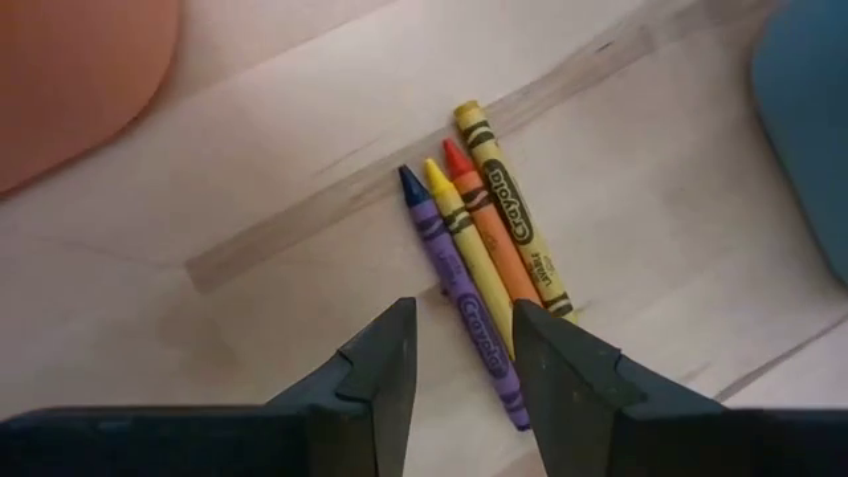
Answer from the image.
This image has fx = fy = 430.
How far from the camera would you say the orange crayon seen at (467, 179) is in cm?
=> Approximately 13.5 centimetres.
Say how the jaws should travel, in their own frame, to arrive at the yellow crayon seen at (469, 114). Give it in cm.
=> You'd move 0.3 centimetres right, 4.7 centimetres up and 4.6 centimetres forward.
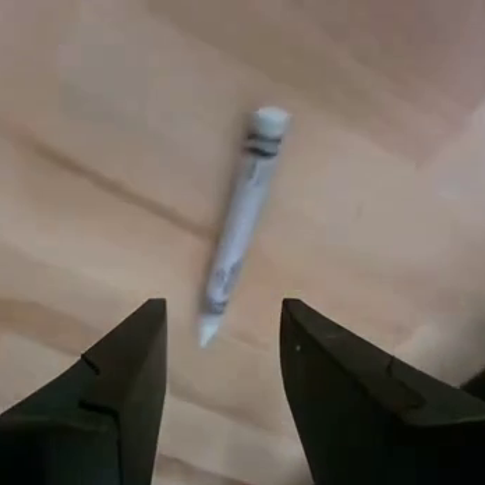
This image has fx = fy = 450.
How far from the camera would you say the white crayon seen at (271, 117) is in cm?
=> Approximately 12.4 centimetres.
